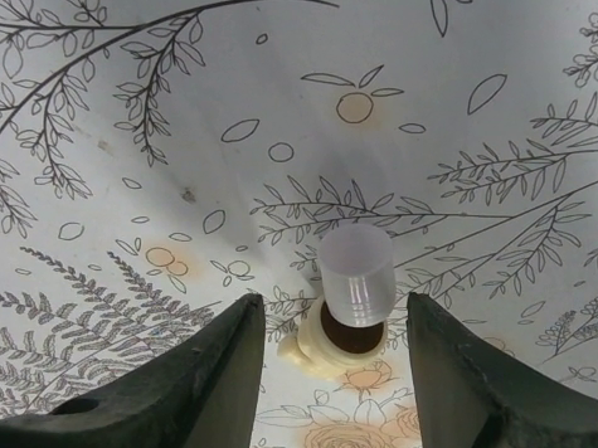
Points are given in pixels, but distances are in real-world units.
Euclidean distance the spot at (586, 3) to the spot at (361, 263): 7.5 centimeters
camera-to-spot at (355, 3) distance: 11.1 centimeters
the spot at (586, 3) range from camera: 10.4 centimeters
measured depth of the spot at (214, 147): 13.9 centimeters
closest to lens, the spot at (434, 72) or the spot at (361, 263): the spot at (434, 72)
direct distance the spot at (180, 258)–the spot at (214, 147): 4.3 centimeters
